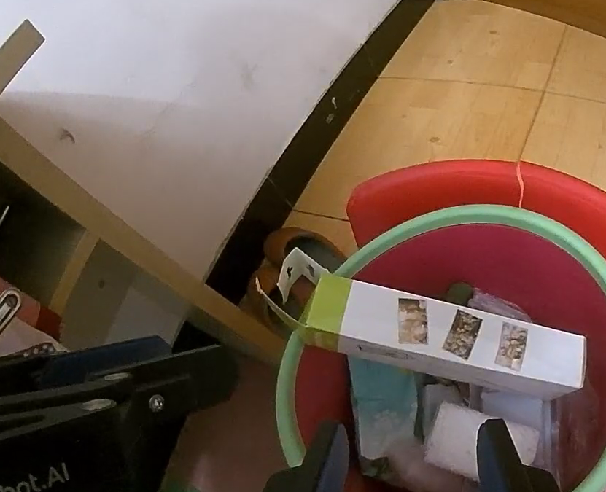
Prompt: Checking: how far is the surface at column 169, row 458 from my camera right now, in centimetres?
Response: 91.9

Prompt: Could you estimate how far the surface at column 358, row 25 is from the camera, in centimetres?
Response: 115.0

Prompt: The surface at column 489, row 135 — depth, in centimetres?
Response: 95.7

